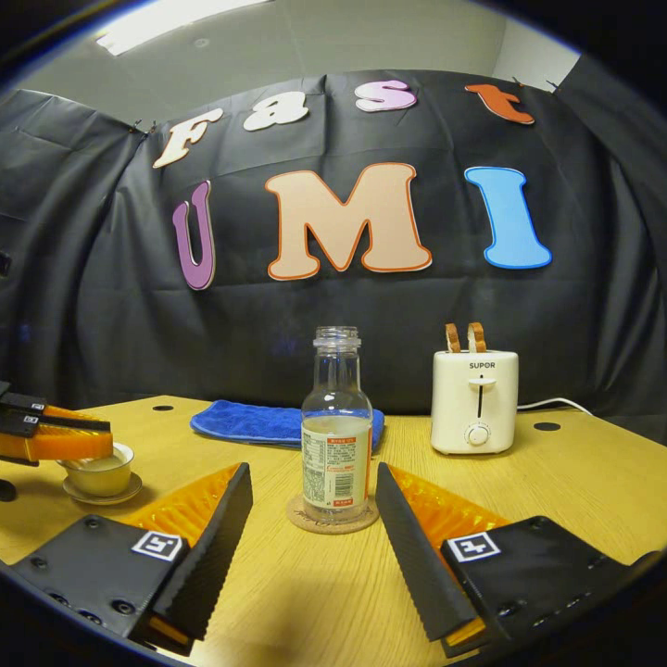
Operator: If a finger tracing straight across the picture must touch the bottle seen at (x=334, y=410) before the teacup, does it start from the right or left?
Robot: Right
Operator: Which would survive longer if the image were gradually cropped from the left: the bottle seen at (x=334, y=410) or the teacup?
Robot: The bottle
